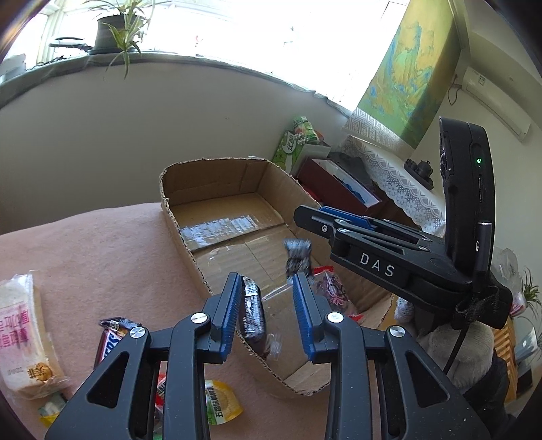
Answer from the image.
Report the depth value at the point at [351, 151]. In millimetres, please. Around 1044mm.
Out of the point at [223, 206] and the point at [428, 324], which one is the farther away? The point at [223, 206].
Give the depth of the point at [173, 95] relative to the camera. In millimetres, please. Around 452mm.
Now determine: the point at [275, 69] or the point at [384, 146], which is farther from the camera? The point at [384, 146].
Report the depth value at the point at [340, 335]. In millimetres, please. Around 67mm.
I want to know how far the point at [223, 206] is from the point at [351, 151]. In millimetres, please. Around 999mm.
Distance of the point at [384, 146] relative to the point at [275, 69], in millimetres? Around 1067mm.
